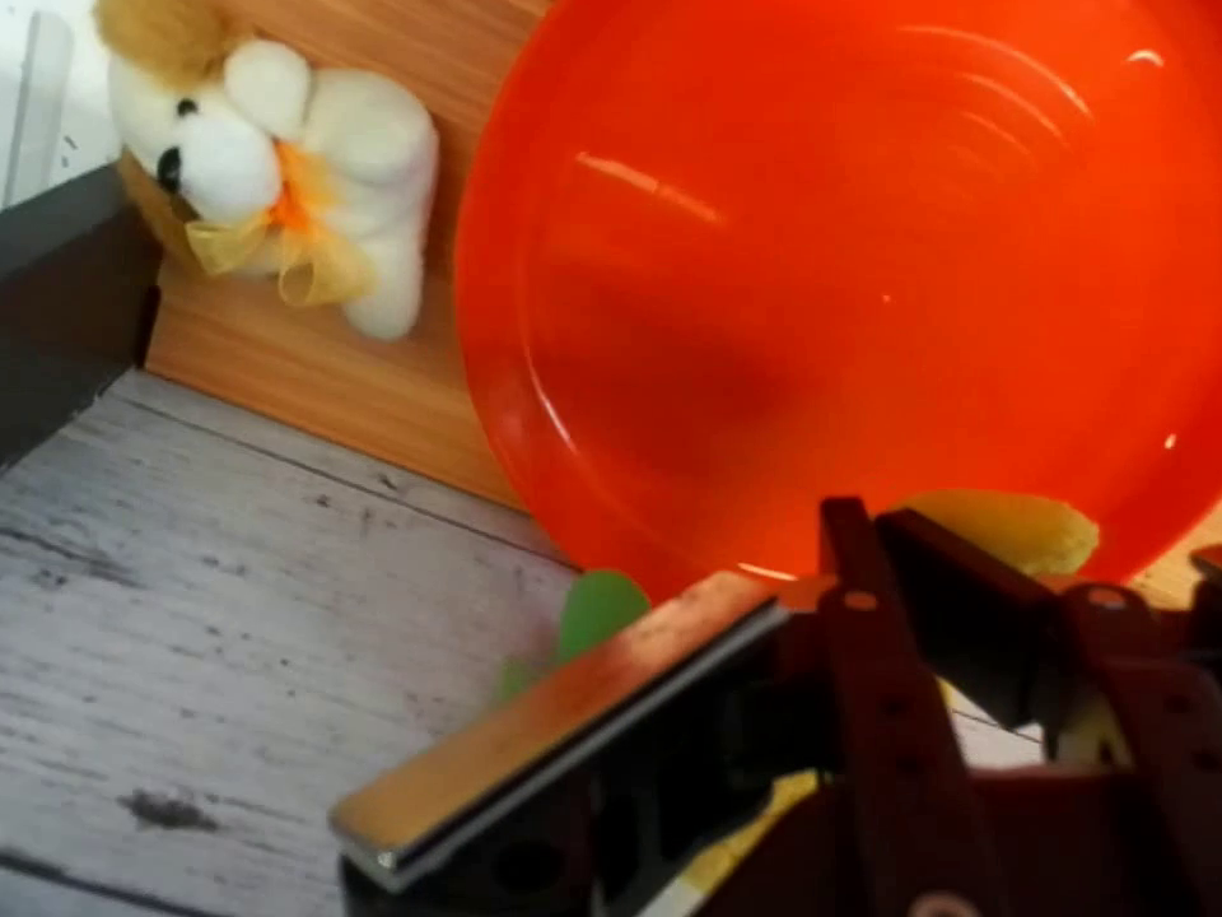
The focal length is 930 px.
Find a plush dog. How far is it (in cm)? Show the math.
Location: (278, 150)
Opposite edges: (212, 274), (297, 54)
Span in pixels = √((297 - 212)² + (274 - 54)²) = 236 px
Actual span ≈ 4.3 cm
Depth = focal length · actual span / span in pixels = 930 · 4.3 / 236 = 16.9 cm
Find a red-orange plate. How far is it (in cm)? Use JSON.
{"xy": [900, 246], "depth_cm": 21.0}
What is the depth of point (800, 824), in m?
0.091
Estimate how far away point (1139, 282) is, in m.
0.213
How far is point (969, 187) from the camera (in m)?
0.205
